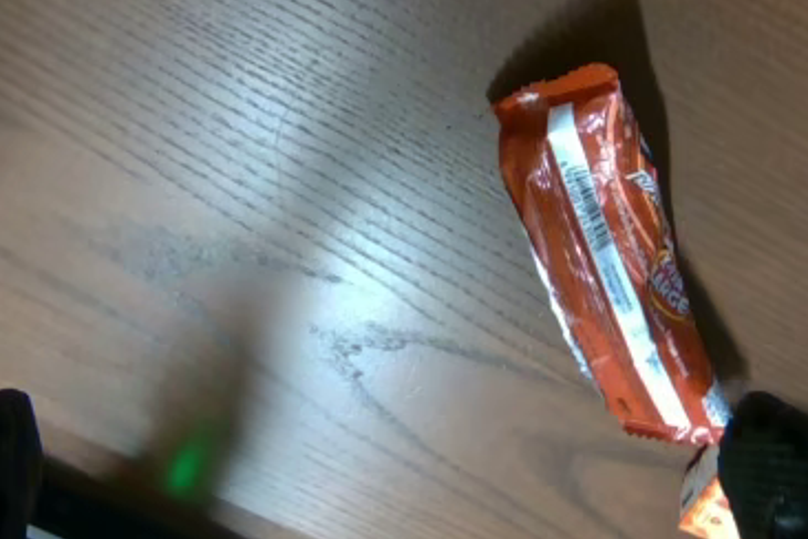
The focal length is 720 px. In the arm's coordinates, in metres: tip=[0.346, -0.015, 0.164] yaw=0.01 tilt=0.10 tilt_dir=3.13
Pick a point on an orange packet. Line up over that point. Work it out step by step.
Orange packet: at (575, 155)
Spot straight below the gripper: (427, 55)
Error right in the picture ≈ 0.051 m
Error up in the picture ≈ -0.023 m
Picture right, in the arm's axes = (cos(yaw), sin(yaw)) = (cos(0.01), sin(0.01)) = (1.000, 0.010)
Picture up, in the arm's axes = (-sin(yaw), cos(yaw)) = (-0.010, 1.000)
Move = error right × picture right + error up × picture up = 0.051 × (1.000, 0.010) + (-0.023) × (-0.010, 1.000) = (0.051, -0.022) m
Goal = tip + move = (0.346, -0.015) + (0.051, -0.022) = (0.397, -0.037) m
Length of the move = √(0.051² + (-0.022)²) = 0.056 m
Lined up to begin with (within 0.02 m)? 0.056 ≥ 0.02, so no
